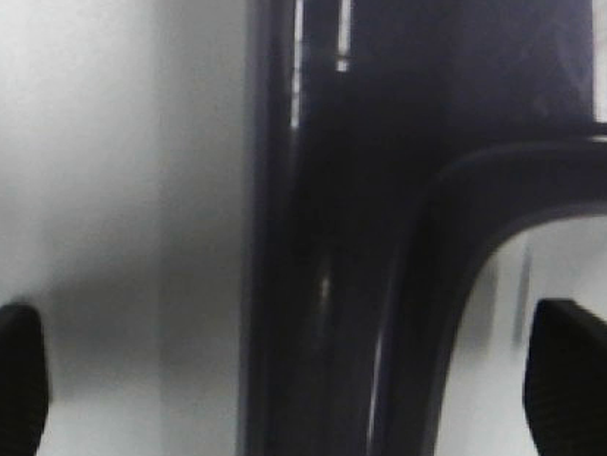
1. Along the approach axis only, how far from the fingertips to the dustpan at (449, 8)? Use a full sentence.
Along the gripper's pointing direction, the dustpan at (449, 8) lies ahead of the fingertips by 12 mm.
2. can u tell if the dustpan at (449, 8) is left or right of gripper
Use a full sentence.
Horizontally, the dustpan at (449, 8) is offset from the gripper to the right.
